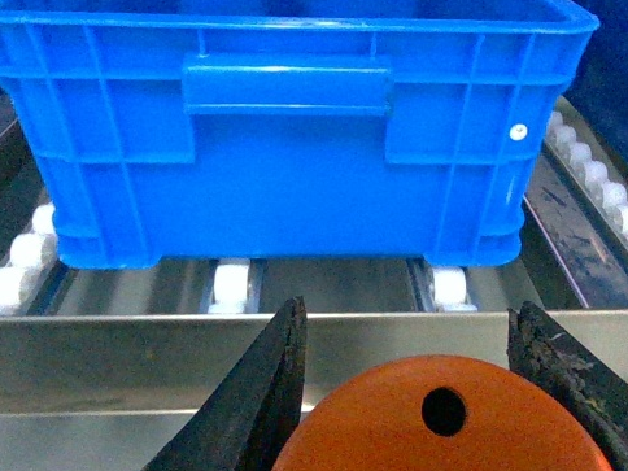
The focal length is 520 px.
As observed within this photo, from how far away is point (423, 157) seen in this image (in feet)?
0.95

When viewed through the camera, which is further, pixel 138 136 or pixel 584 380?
pixel 138 136

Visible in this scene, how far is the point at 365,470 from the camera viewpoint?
63 mm

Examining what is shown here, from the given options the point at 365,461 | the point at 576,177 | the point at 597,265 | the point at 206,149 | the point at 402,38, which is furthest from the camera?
the point at 576,177

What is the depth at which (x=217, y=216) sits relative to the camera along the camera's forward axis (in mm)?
317

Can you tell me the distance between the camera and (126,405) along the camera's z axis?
32.0 centimetres

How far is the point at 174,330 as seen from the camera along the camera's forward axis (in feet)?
0.96

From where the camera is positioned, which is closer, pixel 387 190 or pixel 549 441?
pixel 549 441

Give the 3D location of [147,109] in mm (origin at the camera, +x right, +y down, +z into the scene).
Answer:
(-86, -65, 270)

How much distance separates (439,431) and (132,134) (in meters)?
0.25

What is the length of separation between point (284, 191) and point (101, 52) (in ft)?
0.39

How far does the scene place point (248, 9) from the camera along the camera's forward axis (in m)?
0.63

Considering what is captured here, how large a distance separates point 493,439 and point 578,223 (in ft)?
1.16

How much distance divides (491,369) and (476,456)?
0.01 meters

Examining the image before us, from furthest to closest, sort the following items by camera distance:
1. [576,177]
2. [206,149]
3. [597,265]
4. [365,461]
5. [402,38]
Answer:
[576,177]
[597,265]
[206,149]
[402,38]
[365,461]

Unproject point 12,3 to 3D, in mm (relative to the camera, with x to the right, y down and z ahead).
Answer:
(-161, -125, 281)

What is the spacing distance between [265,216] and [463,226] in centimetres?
12.4

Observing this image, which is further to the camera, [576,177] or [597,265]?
[576,177]

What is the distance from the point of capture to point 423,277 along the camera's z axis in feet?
1.18

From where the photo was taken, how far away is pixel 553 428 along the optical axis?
2.56 inches

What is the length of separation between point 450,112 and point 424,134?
0.059 ft

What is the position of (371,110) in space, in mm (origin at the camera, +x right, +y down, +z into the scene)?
(29, -63, 259)

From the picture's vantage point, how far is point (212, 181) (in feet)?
0.99
